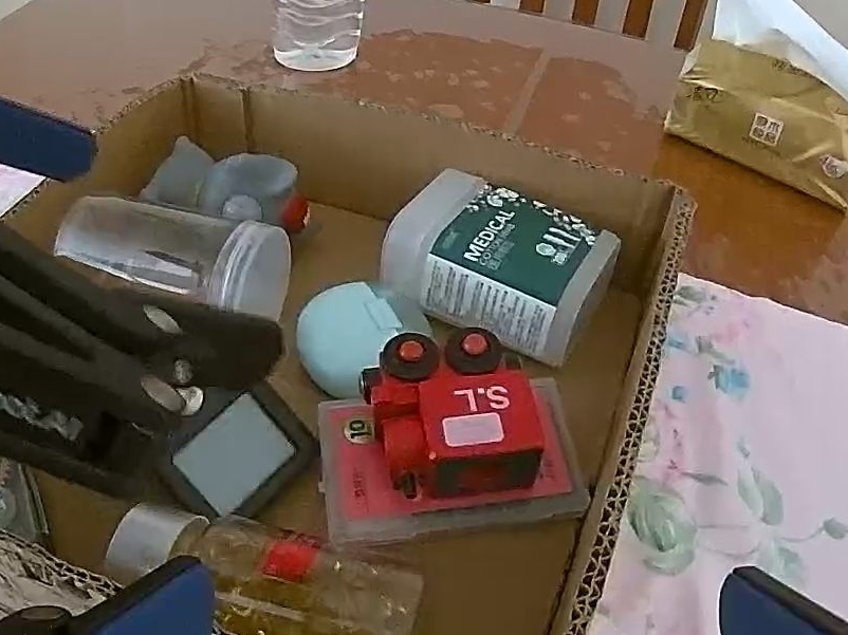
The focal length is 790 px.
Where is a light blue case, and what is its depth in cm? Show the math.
Position in the image: (344, 329)
Opposite edges: (306, 371), (394, 297)
Apparent size = √((394 − 306)² + (371 − 297)²) = 115 px
Actual size ≈ 4.5 cm
Distance from the camera = focal length × actual size / apparent size = 790 × 4.5 / 115 = 30.9 cm
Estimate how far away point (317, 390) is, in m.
0.295
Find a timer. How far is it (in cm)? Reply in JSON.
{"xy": [238, 450], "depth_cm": 24.8}
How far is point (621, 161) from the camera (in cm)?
46.1
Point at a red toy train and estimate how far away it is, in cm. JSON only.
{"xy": [471, 418], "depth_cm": 24.2}
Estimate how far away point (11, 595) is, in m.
0.209
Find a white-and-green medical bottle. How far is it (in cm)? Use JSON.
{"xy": [502, 265], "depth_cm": 29.6}
